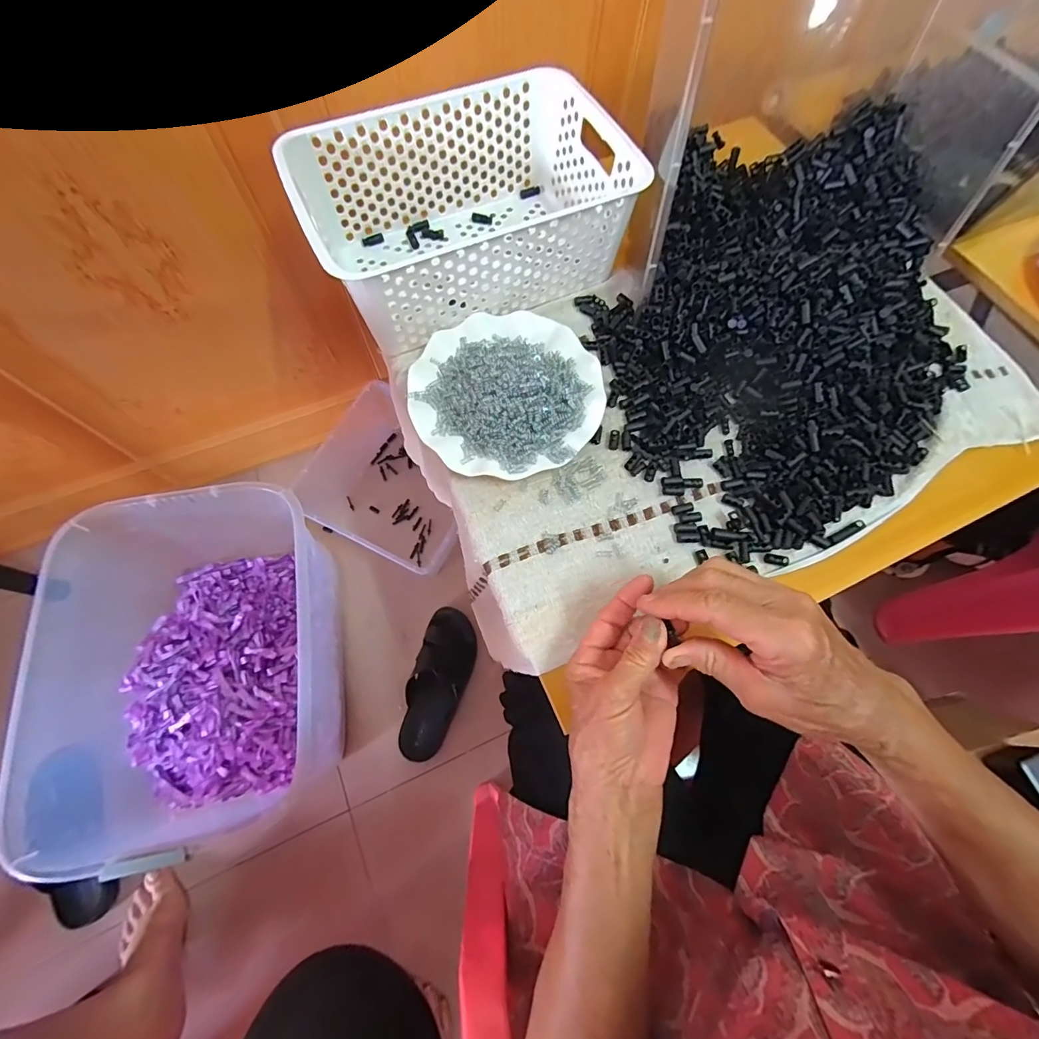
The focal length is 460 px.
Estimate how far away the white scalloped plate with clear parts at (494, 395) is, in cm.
43.4
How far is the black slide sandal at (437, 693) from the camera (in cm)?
81.2
